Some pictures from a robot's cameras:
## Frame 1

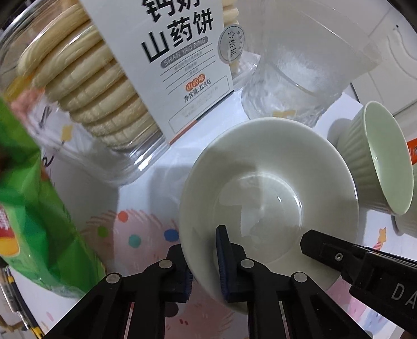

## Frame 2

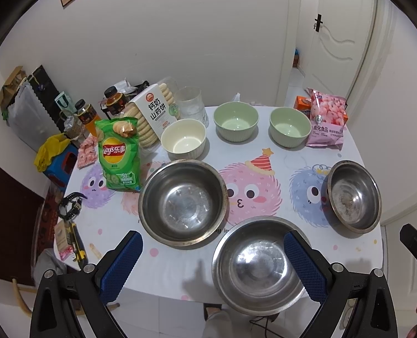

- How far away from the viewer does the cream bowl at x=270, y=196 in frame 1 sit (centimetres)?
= 13.1
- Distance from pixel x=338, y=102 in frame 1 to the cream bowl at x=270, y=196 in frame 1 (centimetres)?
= 17.1
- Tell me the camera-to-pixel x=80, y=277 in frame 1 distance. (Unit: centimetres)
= 6.6
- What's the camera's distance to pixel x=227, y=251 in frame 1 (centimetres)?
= 8.0
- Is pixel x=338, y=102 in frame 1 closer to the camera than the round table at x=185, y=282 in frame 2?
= yes
